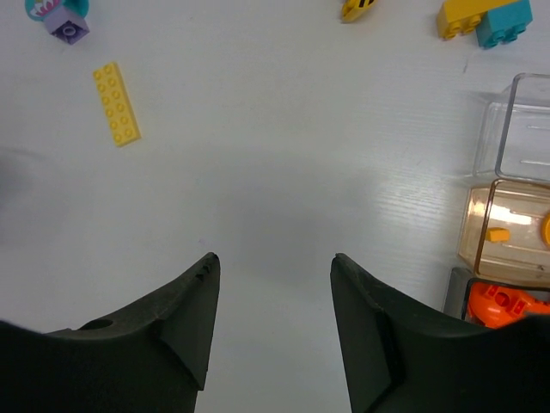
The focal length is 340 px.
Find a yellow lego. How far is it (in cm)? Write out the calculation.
Location: (107, 77)
Opposite edges: (104, 66), (128, 142)
Size in the image = sqrt((128 - 104)^2 + (142 - 66)^2) = 80 px
Physical size: about 9.6 cm
Distance from the camera = focal length * physical size / size in the image = 340 * 9.6 / 80 = 40.8 cm
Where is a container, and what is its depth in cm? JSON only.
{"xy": [514, 139], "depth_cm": 31.2}
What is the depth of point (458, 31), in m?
0.31
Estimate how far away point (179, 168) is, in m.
0.39
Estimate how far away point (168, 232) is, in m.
0.40
